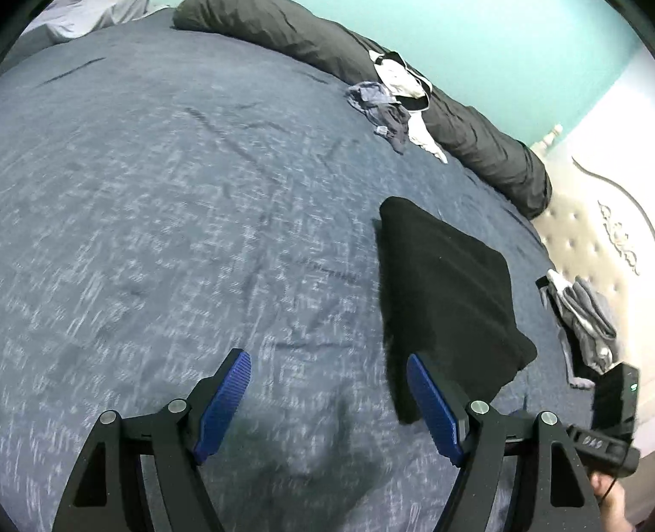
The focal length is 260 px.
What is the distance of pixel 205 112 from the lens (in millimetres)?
274

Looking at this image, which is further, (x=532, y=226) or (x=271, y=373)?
(x=532, y=226)

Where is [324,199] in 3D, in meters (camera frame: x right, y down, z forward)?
(-0.003, -0.075, 0.289)

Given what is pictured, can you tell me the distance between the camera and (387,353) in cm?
22.7

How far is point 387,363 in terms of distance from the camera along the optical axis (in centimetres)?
22.0

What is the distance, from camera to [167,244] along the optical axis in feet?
0.547

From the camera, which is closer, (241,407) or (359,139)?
(241,407)

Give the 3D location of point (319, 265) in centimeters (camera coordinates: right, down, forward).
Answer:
(-0.7, -0.1, 23.6)

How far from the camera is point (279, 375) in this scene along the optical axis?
167 millimetres

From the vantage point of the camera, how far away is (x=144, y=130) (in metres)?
0.205

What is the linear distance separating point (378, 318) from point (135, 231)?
0.224 metres

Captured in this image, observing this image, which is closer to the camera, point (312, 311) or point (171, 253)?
point (171, 253)

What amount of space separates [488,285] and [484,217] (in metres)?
0.484

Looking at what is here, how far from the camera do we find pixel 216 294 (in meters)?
0.172

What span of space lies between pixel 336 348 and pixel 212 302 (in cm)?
10.3

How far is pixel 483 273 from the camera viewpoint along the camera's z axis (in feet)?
0.938

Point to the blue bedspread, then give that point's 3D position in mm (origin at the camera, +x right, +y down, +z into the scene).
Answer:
[177,245], at (-111, -16, 171)

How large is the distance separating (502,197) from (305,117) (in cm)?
102.7
